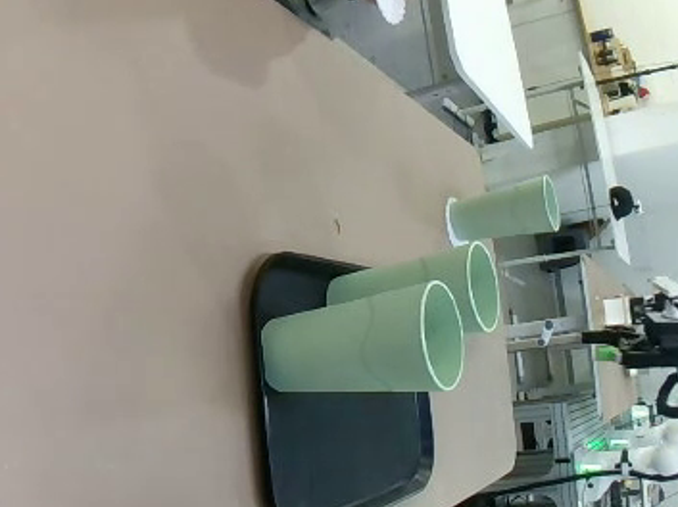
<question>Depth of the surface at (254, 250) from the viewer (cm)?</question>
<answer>Roughly 61.3 cm.</answer>
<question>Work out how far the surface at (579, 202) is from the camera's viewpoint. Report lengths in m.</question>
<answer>Roughly 4.122 m.</answer>
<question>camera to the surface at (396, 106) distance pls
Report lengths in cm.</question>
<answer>Roughly 94.2 cm.</answer>
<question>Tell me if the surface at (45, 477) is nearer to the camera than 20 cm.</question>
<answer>Nope.</answer>
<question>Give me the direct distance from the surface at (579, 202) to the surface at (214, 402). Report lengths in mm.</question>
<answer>Roughly 3946 mm.</answer>
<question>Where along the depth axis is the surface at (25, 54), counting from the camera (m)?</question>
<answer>Roughly 0.416 m.</answer>
